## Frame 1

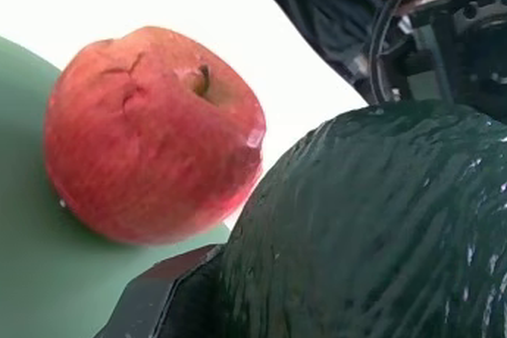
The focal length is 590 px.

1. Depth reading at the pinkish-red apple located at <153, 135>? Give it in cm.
18.0 cm
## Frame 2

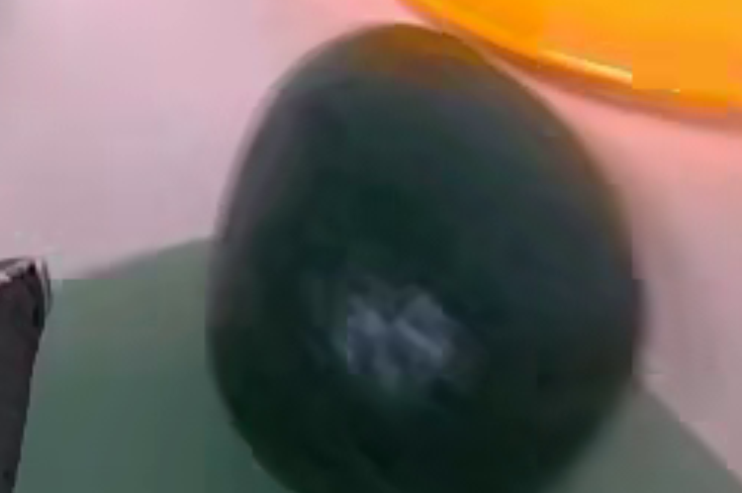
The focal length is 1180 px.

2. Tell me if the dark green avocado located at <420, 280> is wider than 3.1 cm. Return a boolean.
True
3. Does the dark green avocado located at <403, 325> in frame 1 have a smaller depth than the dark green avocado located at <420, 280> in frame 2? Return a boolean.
True
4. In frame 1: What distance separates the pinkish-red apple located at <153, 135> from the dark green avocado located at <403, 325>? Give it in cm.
13.5 cm
